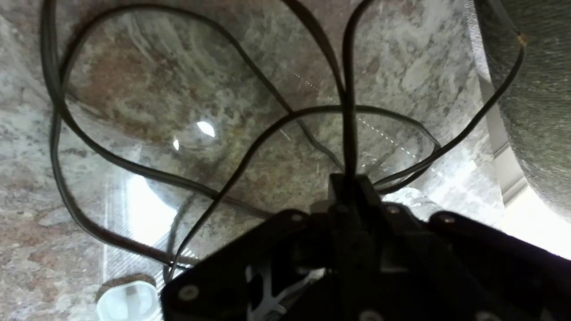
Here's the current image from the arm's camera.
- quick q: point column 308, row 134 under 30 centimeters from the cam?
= yes
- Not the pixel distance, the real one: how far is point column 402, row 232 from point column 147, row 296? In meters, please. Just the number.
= 0.183
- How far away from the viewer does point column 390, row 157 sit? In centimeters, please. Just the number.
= 25.3
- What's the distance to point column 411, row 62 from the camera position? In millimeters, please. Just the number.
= 214
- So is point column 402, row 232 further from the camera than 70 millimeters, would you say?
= yes
